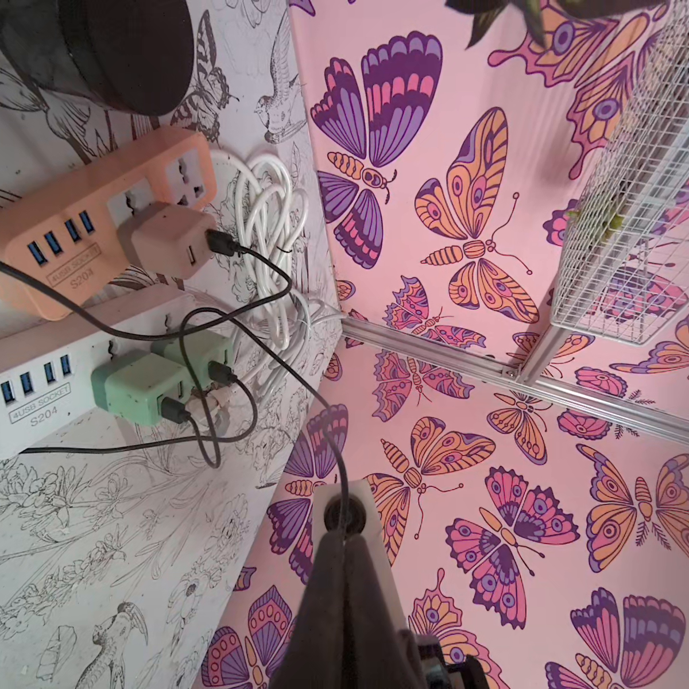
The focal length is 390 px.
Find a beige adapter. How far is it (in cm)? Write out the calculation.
Location: (169, 239)
Endpoints: (118, 235), (208, 245)
Size in pixels = sqrt((208 - 118)^2 + (245 - 235)^2) = 91 px
True size: about 5.3 cm
Depth = focal length * true size / size in pixels = 390 * 5.3 / 91 = 22.7 cm
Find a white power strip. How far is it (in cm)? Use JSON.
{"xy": [39, 394], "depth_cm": 21.9}
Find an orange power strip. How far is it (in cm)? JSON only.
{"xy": [81, 239], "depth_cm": 21.8}
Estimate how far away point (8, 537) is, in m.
0.257
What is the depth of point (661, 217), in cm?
45.0
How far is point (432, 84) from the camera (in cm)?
43.4
